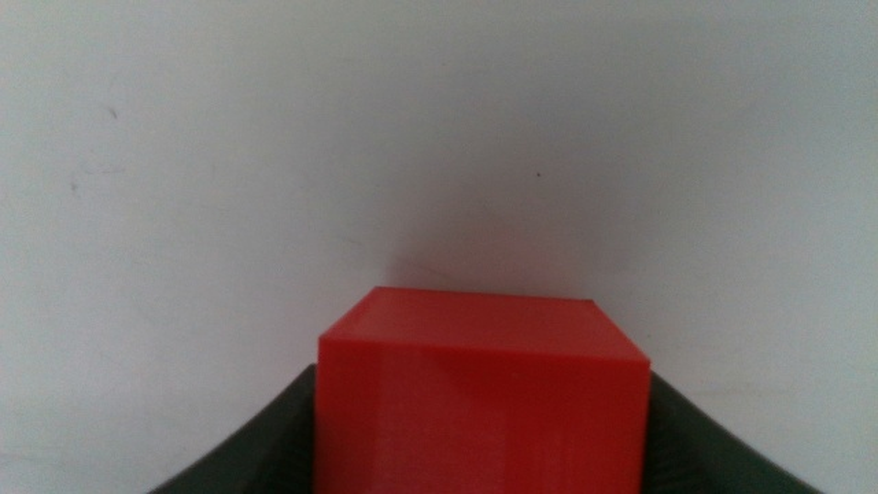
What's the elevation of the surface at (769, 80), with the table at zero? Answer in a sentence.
It's 0.0 inches up.
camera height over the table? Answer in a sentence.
It's 5.4 inches up.
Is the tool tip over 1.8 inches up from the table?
no
